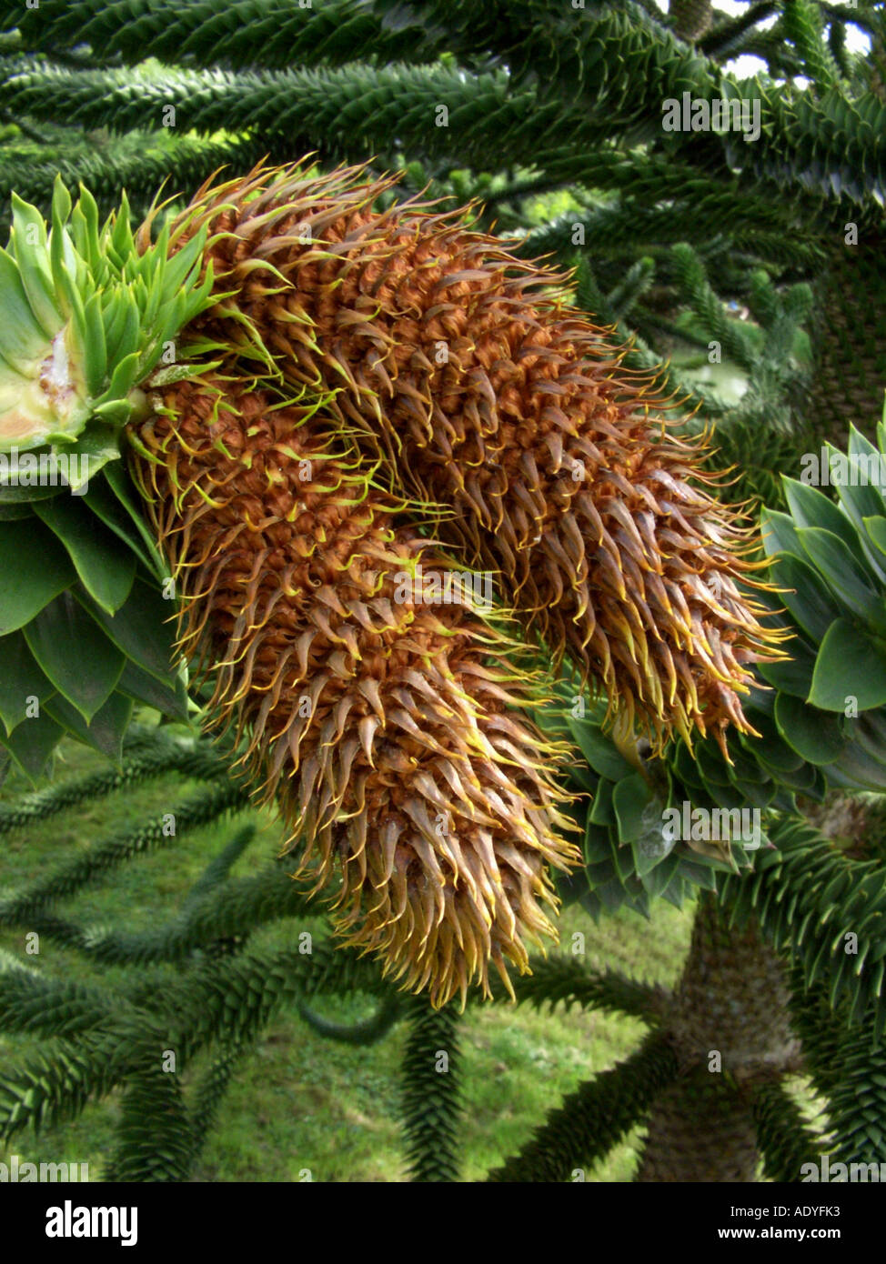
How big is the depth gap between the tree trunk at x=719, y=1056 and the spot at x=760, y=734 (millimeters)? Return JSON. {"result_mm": 724}
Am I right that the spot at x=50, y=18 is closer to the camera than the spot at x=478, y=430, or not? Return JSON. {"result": false}
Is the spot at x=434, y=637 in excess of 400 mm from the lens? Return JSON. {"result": true}
